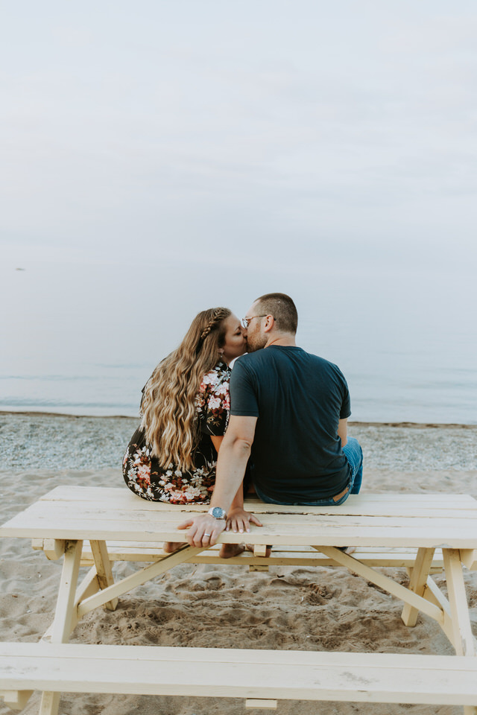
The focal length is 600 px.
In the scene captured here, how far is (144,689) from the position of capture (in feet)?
6.97

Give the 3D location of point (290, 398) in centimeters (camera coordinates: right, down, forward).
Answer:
(25, 20, 290)

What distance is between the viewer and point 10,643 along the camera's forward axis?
232 centimetres

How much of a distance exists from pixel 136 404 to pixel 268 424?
41.5 feet

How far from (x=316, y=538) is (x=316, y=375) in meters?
0.78

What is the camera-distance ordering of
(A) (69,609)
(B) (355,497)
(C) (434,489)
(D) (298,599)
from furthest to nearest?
(C) (434,489) > (D) (298,599) > (B) (355,497) > (A) (69,609)

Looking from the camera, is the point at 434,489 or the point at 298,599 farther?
the point at 434,489

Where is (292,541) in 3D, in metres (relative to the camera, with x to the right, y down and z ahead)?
(0.23, 0.79, 2.56)

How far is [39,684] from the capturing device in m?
2.14

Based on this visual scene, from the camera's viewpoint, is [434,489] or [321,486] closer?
[321,486]

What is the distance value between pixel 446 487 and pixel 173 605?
431 cm

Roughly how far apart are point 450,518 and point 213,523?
1.19 m

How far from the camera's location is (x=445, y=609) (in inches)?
125

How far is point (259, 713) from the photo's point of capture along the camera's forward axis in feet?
9.53

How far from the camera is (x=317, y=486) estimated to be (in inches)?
122

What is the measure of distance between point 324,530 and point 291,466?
441 mm

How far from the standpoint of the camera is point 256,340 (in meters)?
3.18

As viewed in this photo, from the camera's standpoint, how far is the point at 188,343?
3064mm

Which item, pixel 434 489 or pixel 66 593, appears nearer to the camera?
pixel 66 593

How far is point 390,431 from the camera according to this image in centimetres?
1131

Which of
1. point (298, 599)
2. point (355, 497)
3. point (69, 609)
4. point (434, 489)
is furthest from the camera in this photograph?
point (434, 489)

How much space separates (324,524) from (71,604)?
4.12 feet

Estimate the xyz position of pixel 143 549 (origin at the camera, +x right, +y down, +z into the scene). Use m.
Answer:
(-0.55, 1.11, 3.46)
